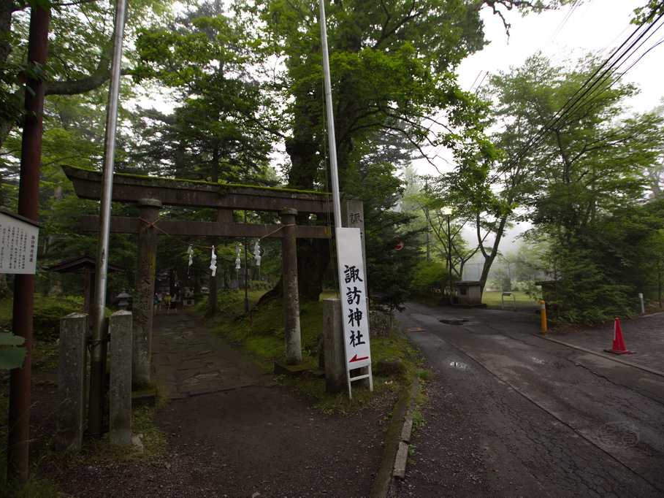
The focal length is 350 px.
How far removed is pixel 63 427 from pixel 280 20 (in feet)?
38.1

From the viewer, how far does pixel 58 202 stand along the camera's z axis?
1710 centimetres

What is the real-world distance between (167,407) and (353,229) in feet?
15.3

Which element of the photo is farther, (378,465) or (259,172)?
(259,172)

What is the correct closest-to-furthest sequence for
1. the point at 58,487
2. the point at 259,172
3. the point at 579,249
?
the point at 58,487 → the point at 579,249 → the point at 259,172

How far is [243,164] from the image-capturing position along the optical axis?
1926 cm

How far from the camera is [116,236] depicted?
58.1ft

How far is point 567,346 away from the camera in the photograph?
1000 centimetres

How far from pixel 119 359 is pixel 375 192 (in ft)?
34.4

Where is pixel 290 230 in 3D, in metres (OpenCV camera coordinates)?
(-1.02, -0.46, 8.59)

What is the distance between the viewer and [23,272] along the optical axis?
3366 mm

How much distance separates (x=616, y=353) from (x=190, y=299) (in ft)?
85.2

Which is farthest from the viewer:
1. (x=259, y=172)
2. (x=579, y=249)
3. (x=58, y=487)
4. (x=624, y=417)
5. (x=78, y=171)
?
(x=259, y=172)

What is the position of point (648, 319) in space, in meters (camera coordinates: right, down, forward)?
(11.61, 2.58, 12.73)

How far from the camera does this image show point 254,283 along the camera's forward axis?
29.4m

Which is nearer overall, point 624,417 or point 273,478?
point 273,478

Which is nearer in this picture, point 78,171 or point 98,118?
point 78,171

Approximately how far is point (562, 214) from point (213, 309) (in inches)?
713

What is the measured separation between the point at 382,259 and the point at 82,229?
318 inches

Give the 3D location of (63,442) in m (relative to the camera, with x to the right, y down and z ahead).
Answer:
(-3.35, 2.42, 4.39)

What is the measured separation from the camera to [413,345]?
1079cm

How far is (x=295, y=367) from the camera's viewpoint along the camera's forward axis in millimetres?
8015

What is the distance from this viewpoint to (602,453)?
426 cm
